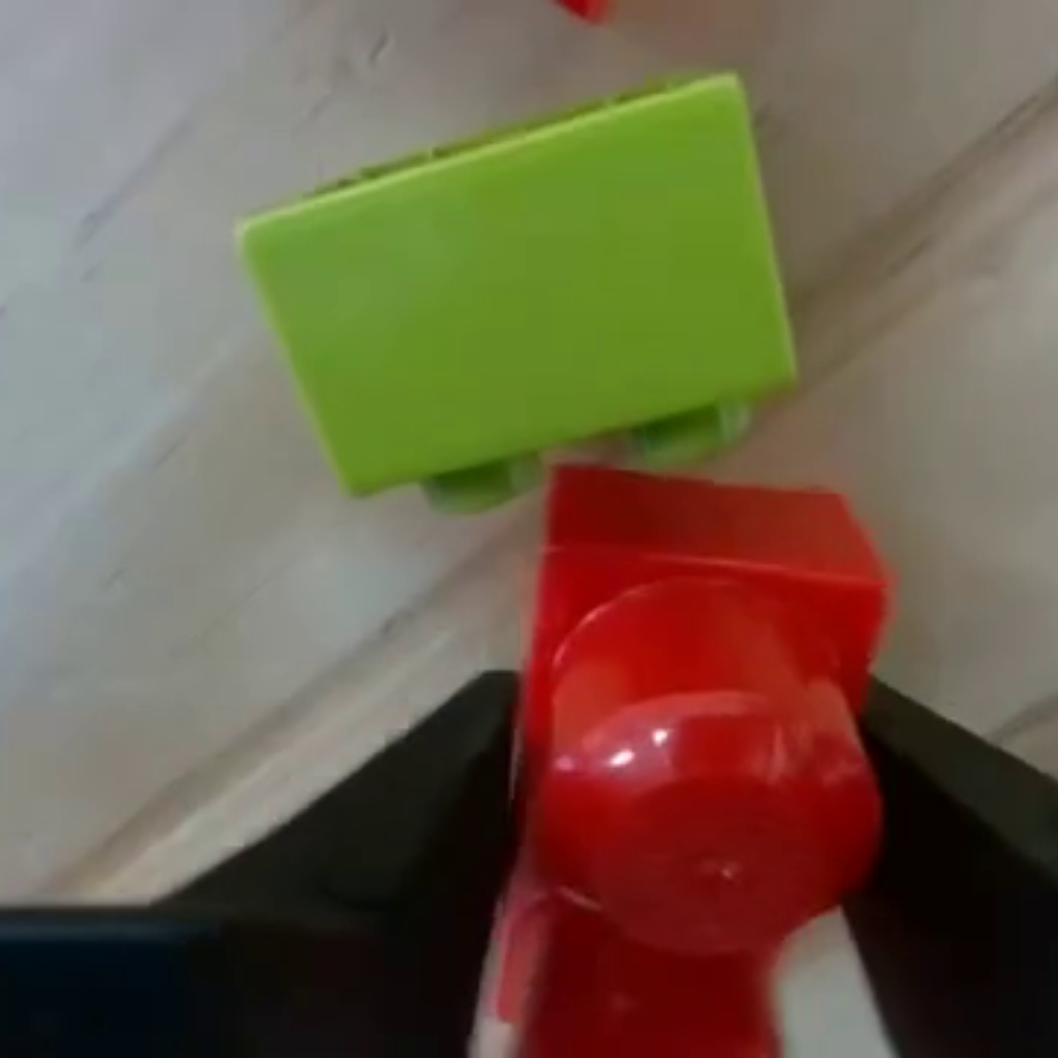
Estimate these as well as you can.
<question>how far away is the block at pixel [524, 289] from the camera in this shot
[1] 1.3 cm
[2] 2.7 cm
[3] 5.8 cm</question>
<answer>3</answer>
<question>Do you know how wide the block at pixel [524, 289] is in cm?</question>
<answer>1.9 cm</answer>
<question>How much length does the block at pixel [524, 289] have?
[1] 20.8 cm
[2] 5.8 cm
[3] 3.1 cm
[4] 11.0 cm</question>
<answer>3</answer>
